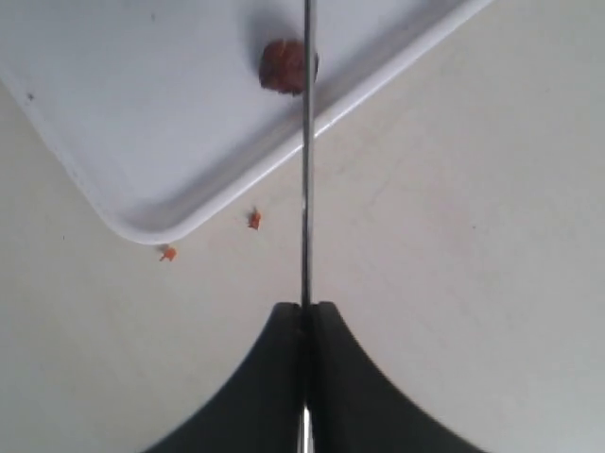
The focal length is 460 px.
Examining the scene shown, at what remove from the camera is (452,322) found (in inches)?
8.83

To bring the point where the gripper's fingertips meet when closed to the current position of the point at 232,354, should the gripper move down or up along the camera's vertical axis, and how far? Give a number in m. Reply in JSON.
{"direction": "down", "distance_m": 0.041}

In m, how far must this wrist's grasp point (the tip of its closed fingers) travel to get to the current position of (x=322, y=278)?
0.109

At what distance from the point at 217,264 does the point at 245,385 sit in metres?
0.158

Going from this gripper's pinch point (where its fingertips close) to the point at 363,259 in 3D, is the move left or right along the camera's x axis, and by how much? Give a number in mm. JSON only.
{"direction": "right", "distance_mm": 29}

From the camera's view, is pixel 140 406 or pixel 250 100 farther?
pixel 140 406

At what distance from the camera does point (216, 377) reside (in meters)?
0.239

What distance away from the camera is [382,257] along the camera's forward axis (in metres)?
0.224

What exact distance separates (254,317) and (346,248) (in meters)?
0.058

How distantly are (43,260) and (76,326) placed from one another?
0.124 ft

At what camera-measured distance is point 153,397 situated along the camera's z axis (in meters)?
0.243

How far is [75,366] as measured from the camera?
0.245 meters

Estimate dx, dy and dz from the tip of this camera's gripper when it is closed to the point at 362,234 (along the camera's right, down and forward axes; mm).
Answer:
(28, -21, 104)

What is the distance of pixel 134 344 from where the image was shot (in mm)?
241

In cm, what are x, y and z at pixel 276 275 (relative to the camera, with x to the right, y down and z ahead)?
(-1.2, 3.3, 23.1)

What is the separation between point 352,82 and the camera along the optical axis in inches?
8.36

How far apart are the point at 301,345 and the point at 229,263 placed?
0.136m

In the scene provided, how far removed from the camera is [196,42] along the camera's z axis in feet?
0.724

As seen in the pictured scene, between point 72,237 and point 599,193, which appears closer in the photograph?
point 599,193

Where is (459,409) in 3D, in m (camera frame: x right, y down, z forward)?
(0.077, 0.098, 0.228)

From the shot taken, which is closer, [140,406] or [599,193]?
[599,193]

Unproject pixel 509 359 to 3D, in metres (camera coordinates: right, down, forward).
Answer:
(0.099, 0.072, 0.223)

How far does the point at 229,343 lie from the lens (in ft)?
0.775

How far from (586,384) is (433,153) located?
0.131 metres

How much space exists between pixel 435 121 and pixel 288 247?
9.1cm
